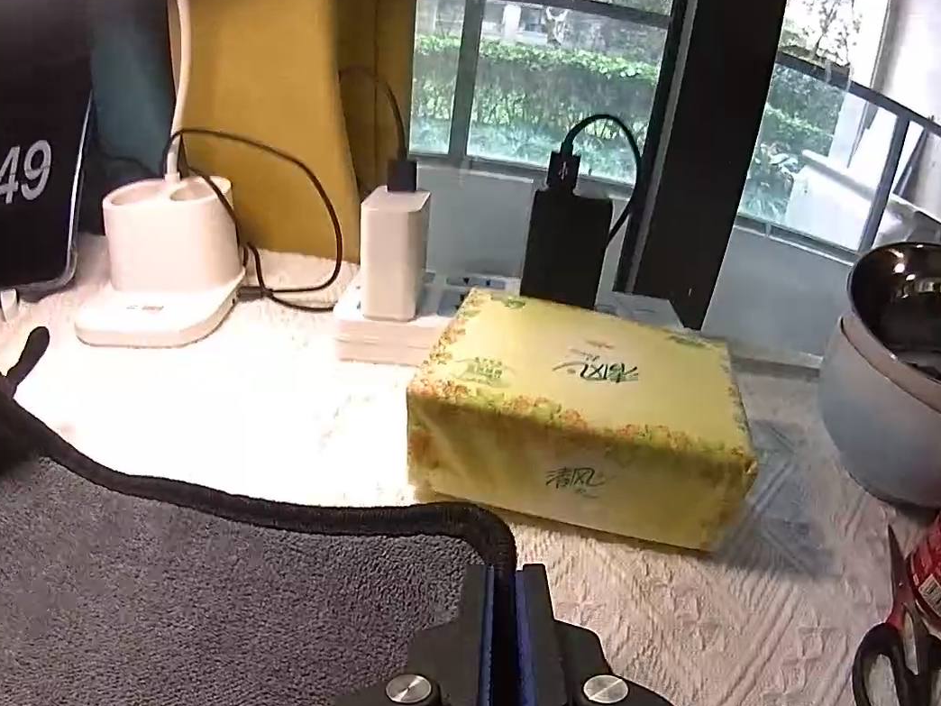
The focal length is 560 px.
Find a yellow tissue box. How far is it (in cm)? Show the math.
Pixel: (541, 408)
Edges: (412, 379), (754, 456)
Apparent size = √((754 - 412)² + (456 - 379)²) = 351 px
Real size ≈ 11.7 cm
Distance from the camera = focal length · real size / apparent size = 560 · 11.7 / 351 = 18.7 cm
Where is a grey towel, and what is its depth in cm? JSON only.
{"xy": [55, 635], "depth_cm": 12.7}
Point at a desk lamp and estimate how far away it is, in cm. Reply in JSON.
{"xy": [175, 269], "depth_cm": 28.3}
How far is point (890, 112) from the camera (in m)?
1.409
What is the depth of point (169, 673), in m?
0.129
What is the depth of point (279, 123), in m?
0.258
